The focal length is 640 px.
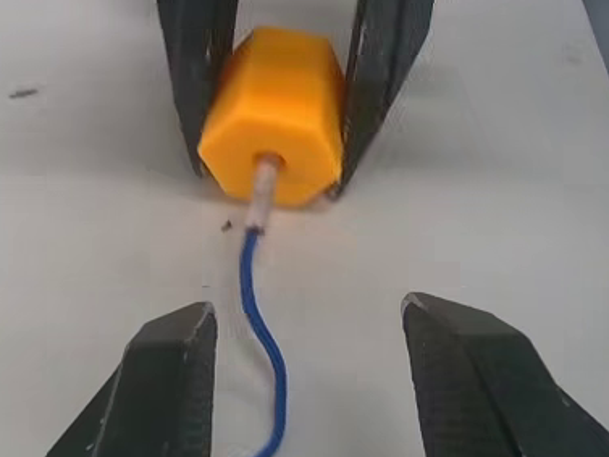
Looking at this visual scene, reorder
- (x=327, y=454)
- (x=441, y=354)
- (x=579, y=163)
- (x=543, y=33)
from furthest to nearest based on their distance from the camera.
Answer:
(x=543, y=33), (x=579, y=163), (x=327, y=454), (x=441, y=354)

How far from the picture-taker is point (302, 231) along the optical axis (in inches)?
5.67

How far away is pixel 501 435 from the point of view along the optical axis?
0.213ft

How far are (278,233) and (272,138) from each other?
0.023m

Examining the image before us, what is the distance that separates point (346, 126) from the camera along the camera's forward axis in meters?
0.140

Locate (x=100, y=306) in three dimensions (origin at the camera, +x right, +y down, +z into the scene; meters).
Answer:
(-0.042, 0.016, 0.127)

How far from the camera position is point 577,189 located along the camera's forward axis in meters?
0.161

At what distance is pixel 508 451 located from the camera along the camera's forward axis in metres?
0.064

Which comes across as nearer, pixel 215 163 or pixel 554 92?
pixel 215 163

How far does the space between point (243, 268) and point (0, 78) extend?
9.1cm

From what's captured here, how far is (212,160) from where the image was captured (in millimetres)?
138

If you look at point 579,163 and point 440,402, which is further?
point 579,163

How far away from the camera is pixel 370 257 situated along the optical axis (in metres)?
0.141

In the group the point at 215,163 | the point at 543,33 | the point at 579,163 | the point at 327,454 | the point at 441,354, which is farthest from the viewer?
the point at 543,33

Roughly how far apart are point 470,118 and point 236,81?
69 millimetres

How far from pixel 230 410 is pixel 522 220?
83 millimetres

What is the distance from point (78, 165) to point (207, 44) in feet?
0.142

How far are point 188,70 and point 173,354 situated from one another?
8.0 cm

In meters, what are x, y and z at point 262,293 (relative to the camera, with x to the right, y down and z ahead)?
(-0.009, 0.014, 0.132)

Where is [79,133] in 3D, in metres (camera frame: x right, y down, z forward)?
(-0.056, -0.024, 0.156)

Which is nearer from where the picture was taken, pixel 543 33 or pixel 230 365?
pixel 230 365

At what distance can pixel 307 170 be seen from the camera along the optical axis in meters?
0.137

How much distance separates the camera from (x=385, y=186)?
155 mm
